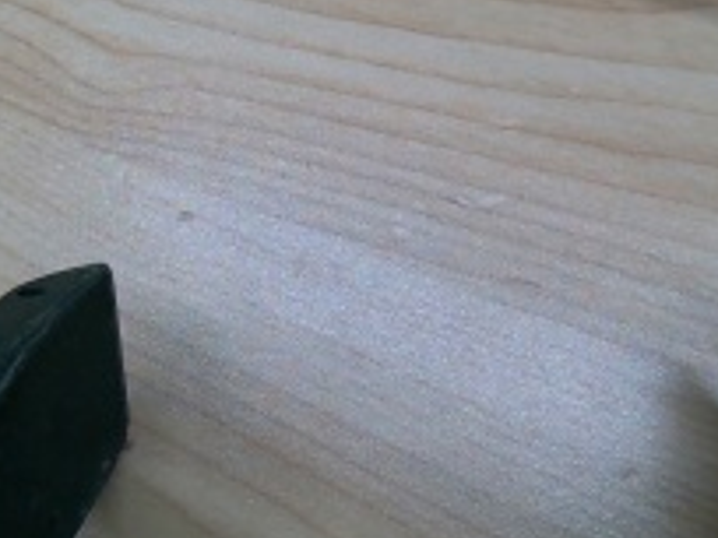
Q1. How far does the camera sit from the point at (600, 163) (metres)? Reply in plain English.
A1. The scene depth at the point at (600, 163) is 0.120 m.

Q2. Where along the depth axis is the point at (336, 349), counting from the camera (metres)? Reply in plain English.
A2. From where the picture was taken, the point at (336, 349) is about 0.106 m away.

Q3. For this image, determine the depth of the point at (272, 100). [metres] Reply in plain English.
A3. The point at (272, 100) sits 0.126 m from the camera.

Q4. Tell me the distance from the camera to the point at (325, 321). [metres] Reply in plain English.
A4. The image puts the point at (325, 321) at a depth of 0.108 m.

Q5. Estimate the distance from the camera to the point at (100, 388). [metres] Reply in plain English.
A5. Seen from the camera, the point at (100, 388) lies at a depth of 0.084 m.

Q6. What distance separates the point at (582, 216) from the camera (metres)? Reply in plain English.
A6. From the viewpoint of this photo, the point at (582, 216) is 0.115 m away.

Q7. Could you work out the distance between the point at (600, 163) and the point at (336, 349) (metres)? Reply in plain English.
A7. The estimated distance from the point at (336, 349) to the point at (600, 163) is 0.052 m.

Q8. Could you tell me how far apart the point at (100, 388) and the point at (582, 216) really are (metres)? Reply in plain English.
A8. The straight-line distance between the point at (100, 388) and the point at (582, 216) is 0.073 m.

